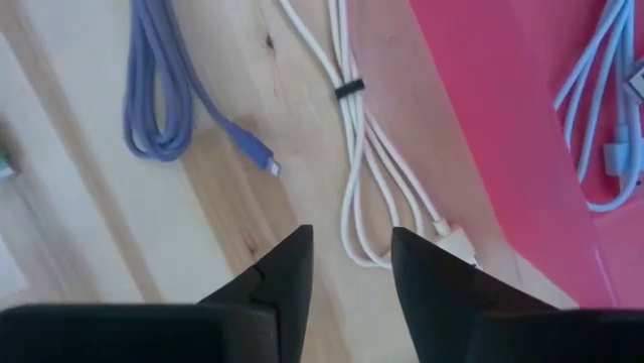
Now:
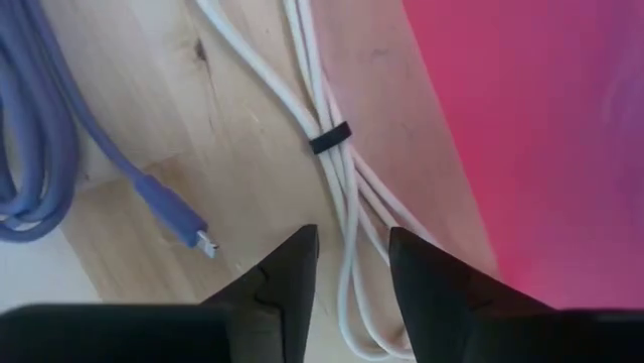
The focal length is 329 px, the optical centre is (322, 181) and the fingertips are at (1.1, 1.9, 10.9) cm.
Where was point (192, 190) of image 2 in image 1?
[263, 133]
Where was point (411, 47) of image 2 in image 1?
[417, 33]
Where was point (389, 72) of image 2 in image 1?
[401, 51]
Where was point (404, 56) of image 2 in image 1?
[411, 40]
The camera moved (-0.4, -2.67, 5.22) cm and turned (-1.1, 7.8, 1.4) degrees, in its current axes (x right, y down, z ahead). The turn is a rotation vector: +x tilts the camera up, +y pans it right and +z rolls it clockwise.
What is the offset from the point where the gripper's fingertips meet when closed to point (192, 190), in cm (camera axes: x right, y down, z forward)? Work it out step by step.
In image 1: (263, 133)
Lens distortion: small
Corrected for the turn = (263, 133) rotated by (1.1, -7.8, -1.4) degrees = (214, 127)
Shift in y = 127 - 190 = -63 px
Pixels from centre = 127 - 181 = -54 px
Depth = (focal length · move down - pixels from centre · move ahead) / shift = (329 · (-2.67) - (-54) · 5.22) / (-63) = (-878.43 - (-281.88)) / (-63) = -596.55 / (-63) = 9.5 cm
Right of the camera = (x - centre x) · depth / focal length = (192 - 322) · 9.5 / 329 = -3.8 cm
Down from the camera = (y - centre y) · depth / focal length = (190 - 181) · 9.5 / 329 = 0.3 cm
From the fingertips = (right, down, depth) - fingertips = (-3.8, 0.3, 9.5) - (1.1, 1.9, 10.9) = (-4.9, -1.6, -1.4) cm
Would closing now pinch that exact spot? no
